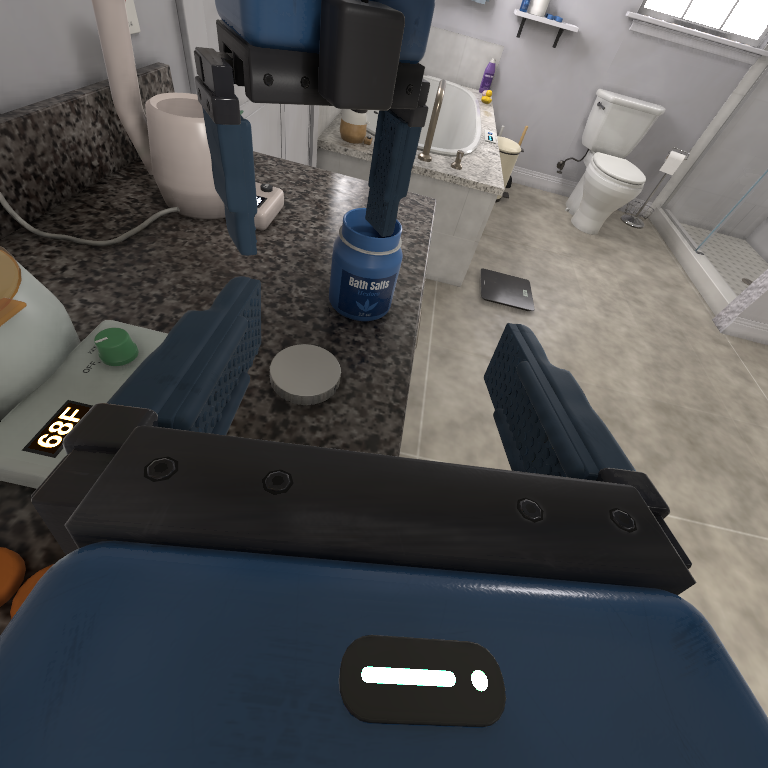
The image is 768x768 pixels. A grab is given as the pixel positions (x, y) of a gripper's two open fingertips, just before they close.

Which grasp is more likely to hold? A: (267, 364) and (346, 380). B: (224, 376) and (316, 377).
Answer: A

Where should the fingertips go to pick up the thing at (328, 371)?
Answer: [[260, 374], [349, 378]]

